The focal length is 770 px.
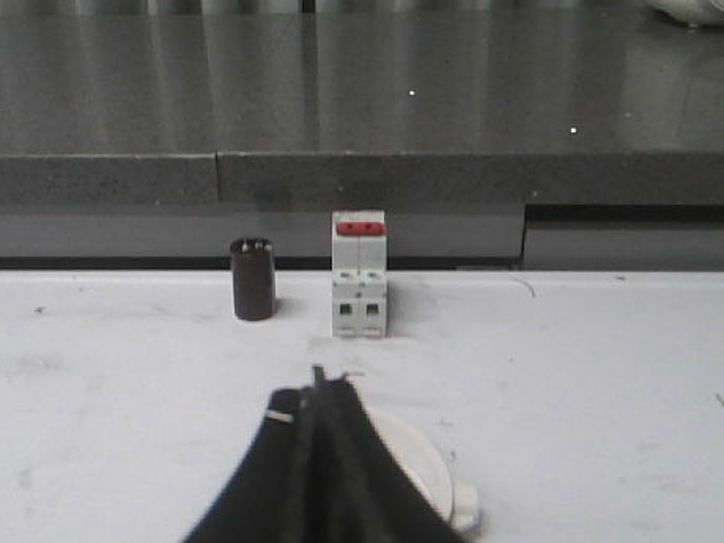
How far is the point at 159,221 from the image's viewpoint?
59.1 cm

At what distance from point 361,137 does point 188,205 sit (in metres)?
0.14

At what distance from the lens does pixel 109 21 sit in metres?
1.05

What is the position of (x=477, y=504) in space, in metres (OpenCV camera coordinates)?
(0.052, 0.107, 0.369)

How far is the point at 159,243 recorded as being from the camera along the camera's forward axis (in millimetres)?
602

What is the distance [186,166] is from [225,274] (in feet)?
0.30

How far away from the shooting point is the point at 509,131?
60.0cm

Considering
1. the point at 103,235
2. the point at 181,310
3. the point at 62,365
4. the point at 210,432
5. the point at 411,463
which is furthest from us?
the point at 103,235

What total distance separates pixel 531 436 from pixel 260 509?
1.226 ft

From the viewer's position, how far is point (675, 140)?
1.893ft

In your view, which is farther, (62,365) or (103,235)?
(103,235)

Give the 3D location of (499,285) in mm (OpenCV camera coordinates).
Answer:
(101, 10, 583)

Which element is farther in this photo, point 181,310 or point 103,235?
point 103,235

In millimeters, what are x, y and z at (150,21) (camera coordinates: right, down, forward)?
(-295, -349, 1051)

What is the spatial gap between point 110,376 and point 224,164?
0.18 m

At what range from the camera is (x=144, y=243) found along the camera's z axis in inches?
23.69

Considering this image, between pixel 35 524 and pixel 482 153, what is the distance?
370 mm

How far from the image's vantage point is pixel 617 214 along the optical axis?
0.59 metres

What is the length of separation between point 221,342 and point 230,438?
0.10 metres

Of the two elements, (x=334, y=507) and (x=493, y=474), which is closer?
(x=334, y=507)

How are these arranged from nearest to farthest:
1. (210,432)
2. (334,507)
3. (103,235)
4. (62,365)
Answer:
1. (334,507)
2. (210,432)
3. (62,365)
4. (103,235)

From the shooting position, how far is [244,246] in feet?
1.71

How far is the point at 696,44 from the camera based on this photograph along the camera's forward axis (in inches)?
33.81
